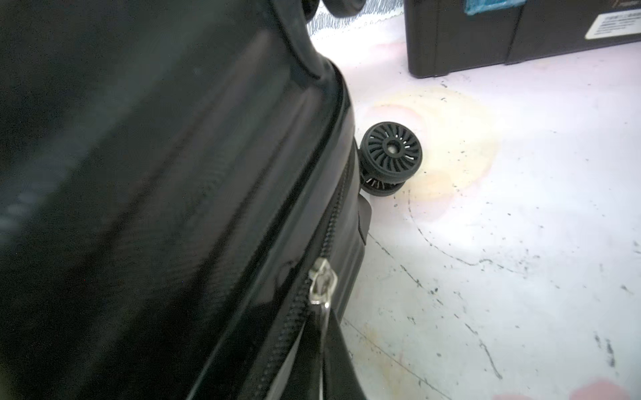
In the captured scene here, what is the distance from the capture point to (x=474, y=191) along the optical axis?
7.53 inches

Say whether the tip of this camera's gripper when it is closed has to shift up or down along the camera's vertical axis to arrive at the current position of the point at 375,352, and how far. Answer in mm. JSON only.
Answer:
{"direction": "down", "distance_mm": 53}

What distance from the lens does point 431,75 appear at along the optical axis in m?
0.27

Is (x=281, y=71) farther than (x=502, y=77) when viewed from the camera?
No

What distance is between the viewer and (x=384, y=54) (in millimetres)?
329

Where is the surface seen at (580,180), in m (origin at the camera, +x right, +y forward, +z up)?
(0.199, 0.170, 0.011)

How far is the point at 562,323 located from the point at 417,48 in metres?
0.25

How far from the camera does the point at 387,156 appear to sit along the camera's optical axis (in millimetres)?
186

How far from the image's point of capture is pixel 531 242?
0.528 ft

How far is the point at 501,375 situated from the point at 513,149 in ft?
0.54

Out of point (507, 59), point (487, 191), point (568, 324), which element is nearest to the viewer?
point (568, 324)

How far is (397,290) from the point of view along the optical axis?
17.4 cm

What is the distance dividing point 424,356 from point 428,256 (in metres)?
0.07

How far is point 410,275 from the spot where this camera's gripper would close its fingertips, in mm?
108

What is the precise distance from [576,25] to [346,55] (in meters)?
0.26

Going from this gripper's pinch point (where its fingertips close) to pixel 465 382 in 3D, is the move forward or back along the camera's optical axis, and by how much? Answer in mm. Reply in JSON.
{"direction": "forward", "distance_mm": 42}

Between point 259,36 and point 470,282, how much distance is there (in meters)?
0.19

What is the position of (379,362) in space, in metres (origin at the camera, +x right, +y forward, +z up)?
(0.043, 0.156, -0.108)

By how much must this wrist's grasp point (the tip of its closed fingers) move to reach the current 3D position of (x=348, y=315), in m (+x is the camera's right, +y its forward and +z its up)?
(0.024, 0.081, -0.037)

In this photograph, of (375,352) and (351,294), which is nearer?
(375,352)

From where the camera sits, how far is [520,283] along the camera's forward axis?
15.2cm

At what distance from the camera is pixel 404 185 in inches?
8.47

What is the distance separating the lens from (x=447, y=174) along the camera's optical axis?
206mm

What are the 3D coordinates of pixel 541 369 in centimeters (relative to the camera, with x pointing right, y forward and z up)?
(13.0, 13.0, -9.4)

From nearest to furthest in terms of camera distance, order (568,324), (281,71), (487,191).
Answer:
(281,71)
(568,324)
(487,191)

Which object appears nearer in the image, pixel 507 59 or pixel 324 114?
pixel 324 114

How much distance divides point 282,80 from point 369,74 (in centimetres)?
28.8
